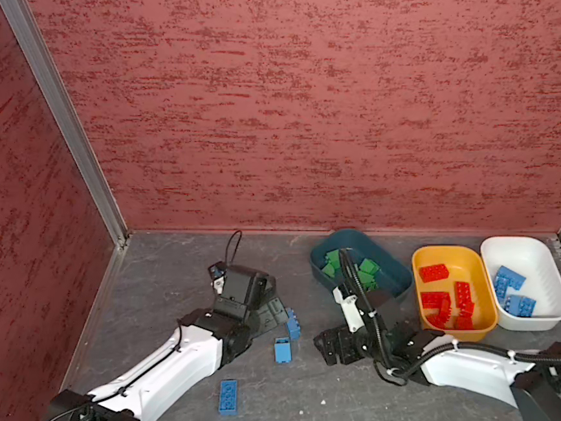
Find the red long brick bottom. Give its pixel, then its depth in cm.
(436, 273), 112.7 cm
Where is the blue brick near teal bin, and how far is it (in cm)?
(229, 390), 94.0 cm
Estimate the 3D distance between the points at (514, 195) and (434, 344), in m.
0.65
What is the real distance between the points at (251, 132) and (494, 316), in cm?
66.4
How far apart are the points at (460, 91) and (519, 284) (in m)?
0.46
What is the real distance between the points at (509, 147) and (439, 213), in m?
0.24
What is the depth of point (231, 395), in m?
0.93
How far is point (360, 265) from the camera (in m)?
1.14
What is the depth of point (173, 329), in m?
1.06
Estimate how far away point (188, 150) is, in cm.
107.5
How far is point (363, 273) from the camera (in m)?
1.12
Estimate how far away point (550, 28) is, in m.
0.86
